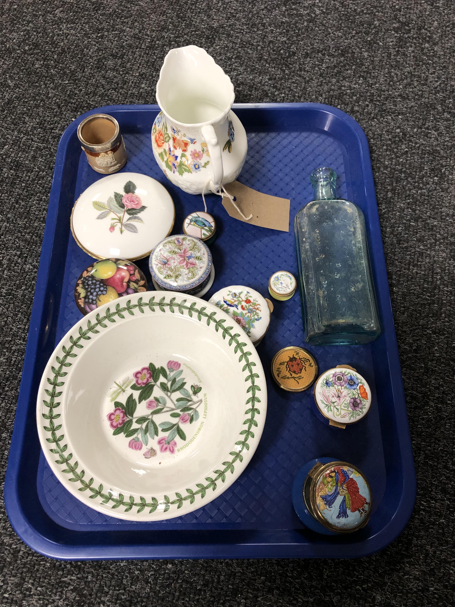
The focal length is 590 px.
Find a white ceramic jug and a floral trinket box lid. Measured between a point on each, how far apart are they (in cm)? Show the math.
White ceramic jug: pixel (196, 122), depth ≈ 49.9 cm
Floral trinket box lid: pixel (122, 216), depth ≈ 49.3 cm
Gap in the image plane ≈ 10.1 cm
Depth gap = 49.9 - 49.3 = 0.6 cm
Total distance = √(gap in the image plane² + depth gap²) = √(10.1² + 0.6²) = 10.1 cm
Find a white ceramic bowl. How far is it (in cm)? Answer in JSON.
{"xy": [111, 406], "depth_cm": 45.8}
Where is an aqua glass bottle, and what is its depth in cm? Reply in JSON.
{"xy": [334, 268], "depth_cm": 49.0}
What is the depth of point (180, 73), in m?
0.465
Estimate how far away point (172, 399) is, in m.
0.463
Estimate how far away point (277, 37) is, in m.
0.680
